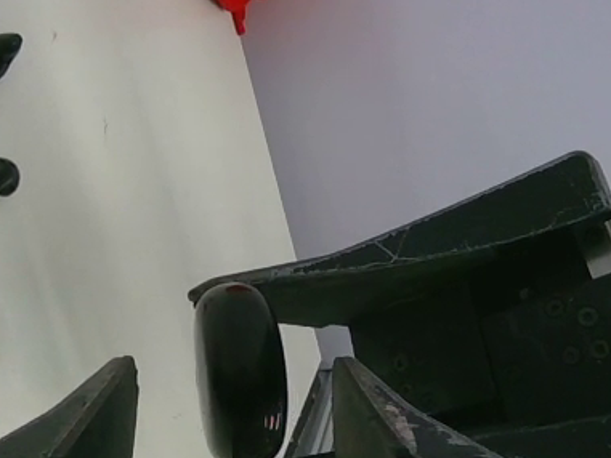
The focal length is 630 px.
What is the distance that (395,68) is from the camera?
743 mm

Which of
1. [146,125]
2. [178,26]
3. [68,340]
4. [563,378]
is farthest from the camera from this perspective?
[178,26]

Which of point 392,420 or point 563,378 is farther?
point 563,378

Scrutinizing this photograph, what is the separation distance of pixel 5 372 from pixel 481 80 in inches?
24.64

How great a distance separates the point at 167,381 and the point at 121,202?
0.112 m

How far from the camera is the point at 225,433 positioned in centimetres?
14.4

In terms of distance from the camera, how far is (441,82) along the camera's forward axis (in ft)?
2.424

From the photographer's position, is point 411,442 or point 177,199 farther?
point 177,199

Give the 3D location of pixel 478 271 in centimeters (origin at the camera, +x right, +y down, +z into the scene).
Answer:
(5.5, 1.4, 20.6)

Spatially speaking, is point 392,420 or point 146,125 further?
point 146,125

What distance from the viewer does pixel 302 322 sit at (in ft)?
0.710

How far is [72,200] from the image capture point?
31.5 centimetres

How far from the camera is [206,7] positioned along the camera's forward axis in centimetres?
60.6

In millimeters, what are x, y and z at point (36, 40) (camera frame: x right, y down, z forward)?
(-137, -95, 313)

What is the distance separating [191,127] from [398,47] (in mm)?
327

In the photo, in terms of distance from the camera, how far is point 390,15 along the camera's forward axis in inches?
28.83

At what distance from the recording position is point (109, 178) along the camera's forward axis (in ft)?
1.170

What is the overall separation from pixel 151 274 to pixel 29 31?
0.499ft

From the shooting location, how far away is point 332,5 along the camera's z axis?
0.739 metres

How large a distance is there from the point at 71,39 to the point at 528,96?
1.754 ft

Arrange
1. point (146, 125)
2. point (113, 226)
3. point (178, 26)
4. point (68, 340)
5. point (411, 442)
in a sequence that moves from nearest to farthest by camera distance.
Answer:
point (411, 442) → point (68, 340) → point (113, 226) → point (146, 125) → point (178, 26)

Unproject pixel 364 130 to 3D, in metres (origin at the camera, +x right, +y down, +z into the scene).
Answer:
(0.068, -0.115, 0.763)
